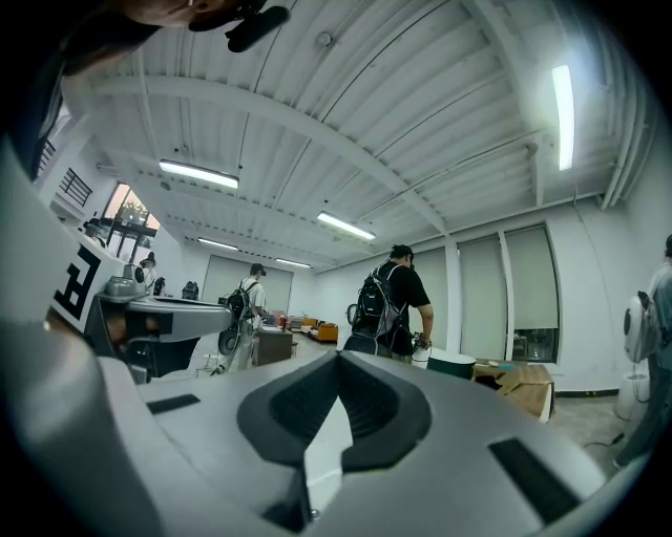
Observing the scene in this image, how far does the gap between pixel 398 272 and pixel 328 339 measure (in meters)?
4.82

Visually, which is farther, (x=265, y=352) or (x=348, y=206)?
(x=348, y=206)

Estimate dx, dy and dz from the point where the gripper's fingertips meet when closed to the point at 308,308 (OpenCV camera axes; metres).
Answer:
(-1.087, 1.353, 5.613)

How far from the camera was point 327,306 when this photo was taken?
18.135ft

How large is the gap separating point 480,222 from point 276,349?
3.89m

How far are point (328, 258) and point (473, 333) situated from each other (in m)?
4.53

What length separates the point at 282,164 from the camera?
1.84 meters

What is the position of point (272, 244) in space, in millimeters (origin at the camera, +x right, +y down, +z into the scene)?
(-2001, -802, 4620)

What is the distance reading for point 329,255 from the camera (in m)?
5.28

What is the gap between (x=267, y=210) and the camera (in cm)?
279.1

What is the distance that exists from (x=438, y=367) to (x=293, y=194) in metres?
3.55

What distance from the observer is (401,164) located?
169.0 centimetres

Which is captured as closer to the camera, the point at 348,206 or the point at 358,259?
the point at 348,206

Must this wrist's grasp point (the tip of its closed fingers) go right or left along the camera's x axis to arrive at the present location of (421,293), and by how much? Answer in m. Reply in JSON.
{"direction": "right", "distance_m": 0.577}

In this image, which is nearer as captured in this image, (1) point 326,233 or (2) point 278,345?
(2) point 278,345

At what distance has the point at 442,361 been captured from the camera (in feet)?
6.21

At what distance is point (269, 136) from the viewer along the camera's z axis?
142.1 centimetres

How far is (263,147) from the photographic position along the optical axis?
5.091 ft

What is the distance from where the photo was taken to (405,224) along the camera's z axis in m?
3.04

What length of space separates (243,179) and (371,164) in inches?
76.67

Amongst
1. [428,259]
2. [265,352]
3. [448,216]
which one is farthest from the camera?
[428,259]

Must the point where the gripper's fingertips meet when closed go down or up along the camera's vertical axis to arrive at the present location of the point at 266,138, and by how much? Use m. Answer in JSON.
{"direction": "up", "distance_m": 1.603}

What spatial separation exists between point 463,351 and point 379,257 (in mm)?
3047

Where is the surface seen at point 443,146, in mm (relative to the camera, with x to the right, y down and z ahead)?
(1195, -1412, 1312)

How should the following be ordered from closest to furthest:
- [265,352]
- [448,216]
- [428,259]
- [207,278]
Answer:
[265,352] → [448,216] → [428,259] → [207,278]

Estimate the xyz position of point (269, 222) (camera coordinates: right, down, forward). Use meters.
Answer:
(-1.596, -1.125, 3.443)

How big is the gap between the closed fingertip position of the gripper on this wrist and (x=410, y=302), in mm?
1080
